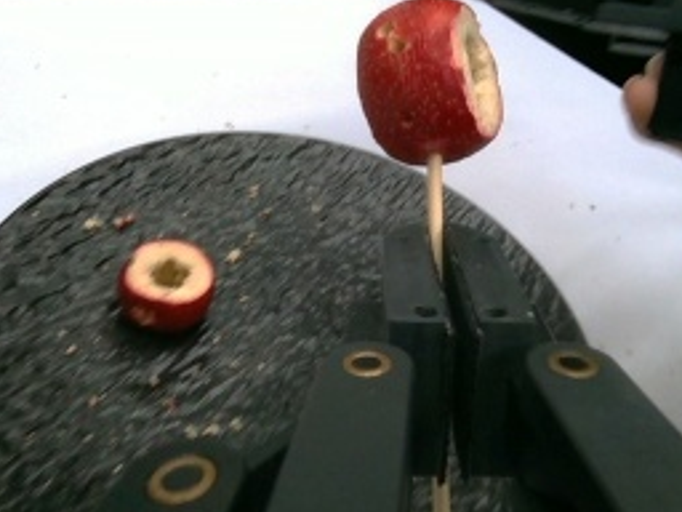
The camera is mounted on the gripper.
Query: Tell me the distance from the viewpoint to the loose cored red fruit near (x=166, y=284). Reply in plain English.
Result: The camera is 7.4 inches from the loose cored red fruit near (x=166, y=284).
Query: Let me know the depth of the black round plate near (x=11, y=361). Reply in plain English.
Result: The depth is 6.5 inches.
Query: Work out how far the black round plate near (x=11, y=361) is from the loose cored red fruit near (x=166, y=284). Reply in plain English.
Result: It's about 1.8 inches.
